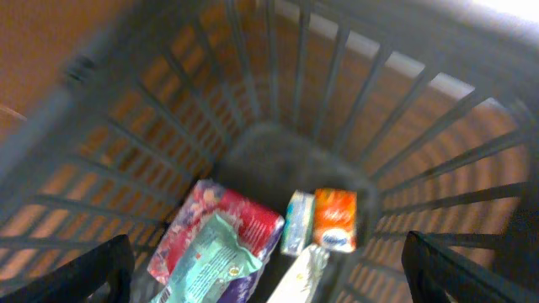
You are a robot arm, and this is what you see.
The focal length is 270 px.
### Which direction, left or right, do you sweep the orange packet located at column 335, row 206 to get it closer to the gripper, as the camera sees it?
left

### To hide the part of the grey basket located at column 393, row 87, which half of the photo should you cover, the left or right?
right

